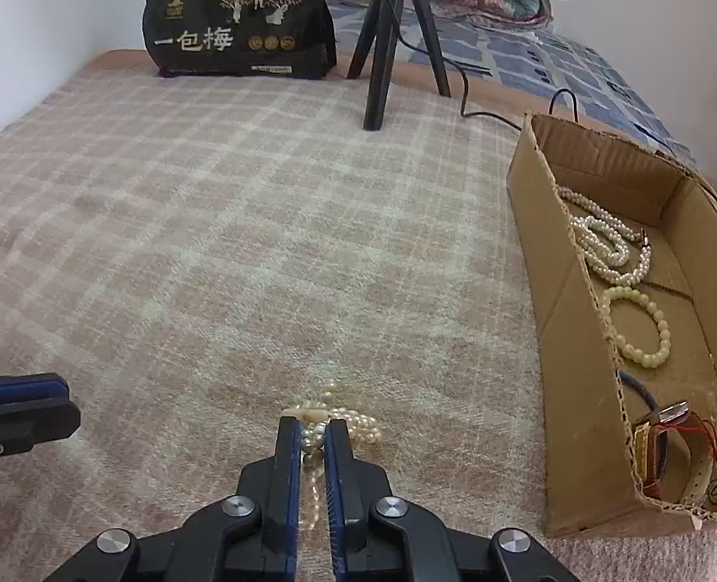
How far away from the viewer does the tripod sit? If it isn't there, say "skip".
0.313 m
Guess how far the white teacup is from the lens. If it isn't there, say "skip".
skip
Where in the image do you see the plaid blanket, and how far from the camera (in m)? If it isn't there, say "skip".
column 185, row 262, 0.210 m
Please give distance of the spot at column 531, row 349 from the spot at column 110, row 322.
0.219 m
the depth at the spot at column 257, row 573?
0.059 m
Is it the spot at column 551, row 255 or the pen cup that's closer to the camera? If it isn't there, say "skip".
skip
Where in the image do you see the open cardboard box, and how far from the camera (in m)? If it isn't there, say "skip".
column 563, row 392, 0.151 m
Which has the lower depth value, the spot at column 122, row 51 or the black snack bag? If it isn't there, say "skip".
The black snack bag
